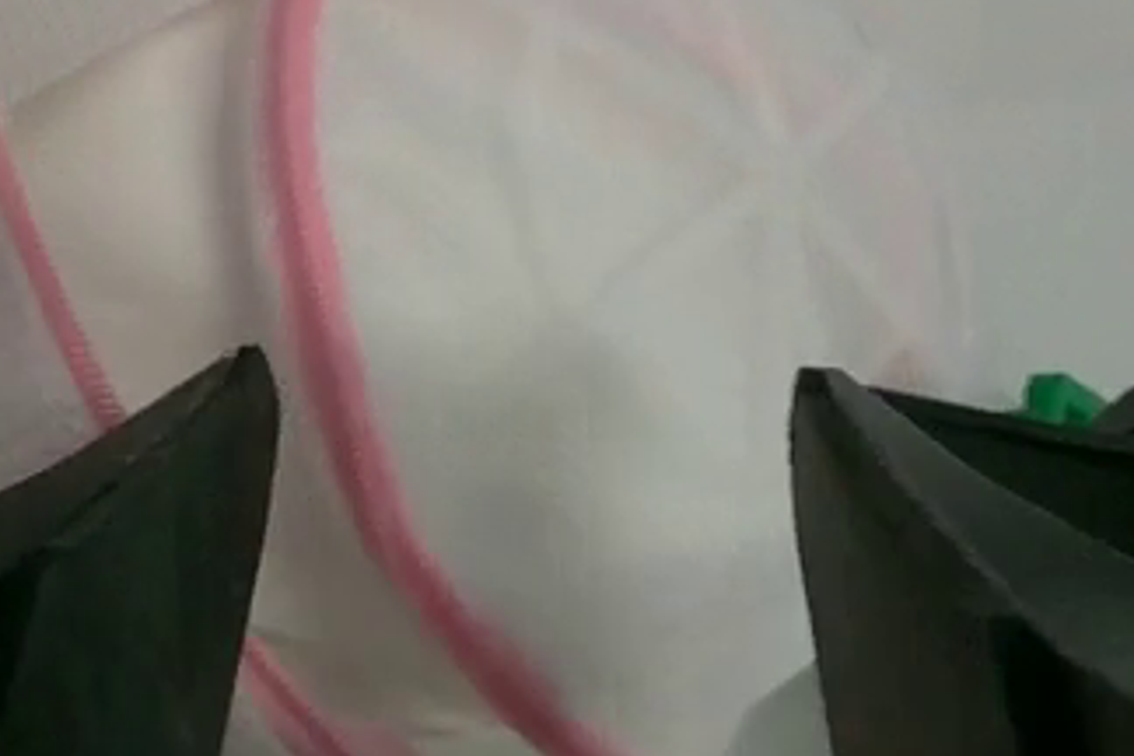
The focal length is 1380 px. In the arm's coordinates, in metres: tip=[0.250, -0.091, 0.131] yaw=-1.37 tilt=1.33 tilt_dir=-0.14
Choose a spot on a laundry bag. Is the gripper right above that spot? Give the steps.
Laundry bag: pixel (78, 50)
Spot straight below the gripper: (362, 406)
Gap right in the picture ≈ -0.029 m
Gap up in the picture ≈ 0.041 m
Picture right, in the arm's axes = (cos(yaw), sin(yaw)) = (cos(-1.37), sin(-1.37)) = (0.199, -0.980)
Picture up, in the arm's axes = (-sin(yaw), cos(yaw)) = (0.980, 0.199)
Move = gap right × picture right + gap up × picture up = -0.029 × (0.199, -0.980) + 0.041 × (0.980, 0.199) = (0.034, 0.037) m
Goal = tip + move = (0.250, -0.091) + (0.034, 0.037) = (0.284, -0.054) m
Length of the move = √(0.034² + 0.037²) = 0.050 m
Lined up (within 0.02 m)? 0.050 ≥ 0.02, so no
